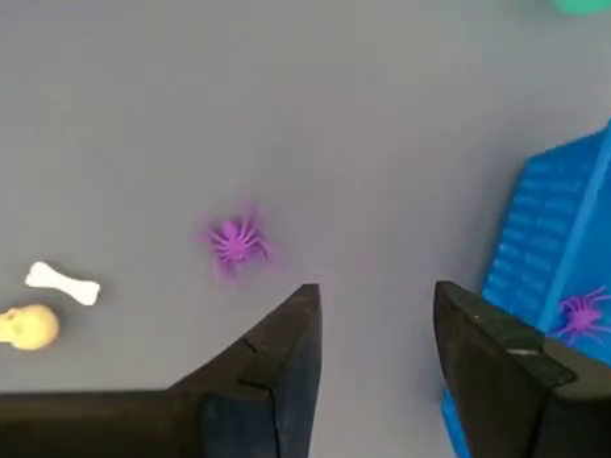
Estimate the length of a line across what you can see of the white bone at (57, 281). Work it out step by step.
True size ≈ 2.5 cm
Edge pixels: (29, 271), (97, 295)
Apparent size = √((97 − 29)² + (295 − 271)²) = 72 px
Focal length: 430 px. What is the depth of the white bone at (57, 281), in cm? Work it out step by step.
Depth = focal length × true size ÷ apparent size = 430 × 2.5 ÷ 72 = 14.9 cm
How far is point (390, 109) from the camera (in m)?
0.175
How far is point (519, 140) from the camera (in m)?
0.188
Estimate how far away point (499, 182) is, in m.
0.190
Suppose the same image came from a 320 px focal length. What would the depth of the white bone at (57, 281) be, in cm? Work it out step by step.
Depth = focal length × true size ÷ apparent size = 320 × 2.5 ÷ 72 = 11.1 cm
